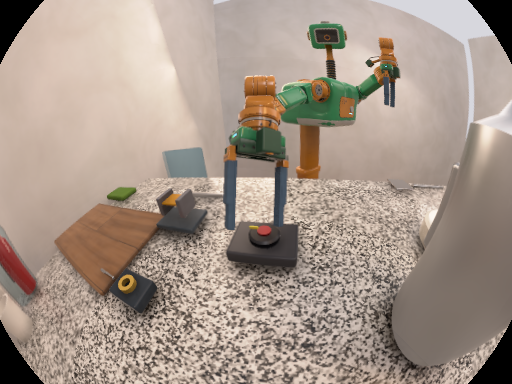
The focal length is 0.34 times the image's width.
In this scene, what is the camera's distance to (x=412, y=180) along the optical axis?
79.67 inches

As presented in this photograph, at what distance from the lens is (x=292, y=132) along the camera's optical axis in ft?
7.195

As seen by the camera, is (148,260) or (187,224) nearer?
(148,260)

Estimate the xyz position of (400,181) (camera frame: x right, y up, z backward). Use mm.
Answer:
(587, 43, -527)

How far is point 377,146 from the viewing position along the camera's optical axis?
6.491ft

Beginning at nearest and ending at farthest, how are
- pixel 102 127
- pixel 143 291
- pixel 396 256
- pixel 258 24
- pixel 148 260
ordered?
pixel 143 291, pixel 396 256, pixel 148 260, pixel 102 127, pixel 258 24

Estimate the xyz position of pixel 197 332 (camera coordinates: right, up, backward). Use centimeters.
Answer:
(-8.7, -20.9, -18.6)

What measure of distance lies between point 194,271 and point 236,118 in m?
2.290

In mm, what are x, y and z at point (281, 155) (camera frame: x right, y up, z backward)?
(40, 58, -266)

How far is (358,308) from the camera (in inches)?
7.63

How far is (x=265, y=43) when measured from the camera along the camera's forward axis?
1.659 meters

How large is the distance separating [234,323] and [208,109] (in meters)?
1.871

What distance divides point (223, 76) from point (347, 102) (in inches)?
79.91

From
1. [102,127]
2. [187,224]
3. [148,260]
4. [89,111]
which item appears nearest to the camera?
[148,260]

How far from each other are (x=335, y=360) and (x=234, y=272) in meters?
0.229

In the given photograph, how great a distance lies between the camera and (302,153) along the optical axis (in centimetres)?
85.2

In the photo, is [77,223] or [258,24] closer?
[77,223]

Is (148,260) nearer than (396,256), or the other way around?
(396,256)

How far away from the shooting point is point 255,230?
322mm

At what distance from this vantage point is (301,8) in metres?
1.280

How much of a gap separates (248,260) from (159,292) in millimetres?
183

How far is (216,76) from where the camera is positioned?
5.663ft

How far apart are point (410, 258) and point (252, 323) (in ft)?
1.121
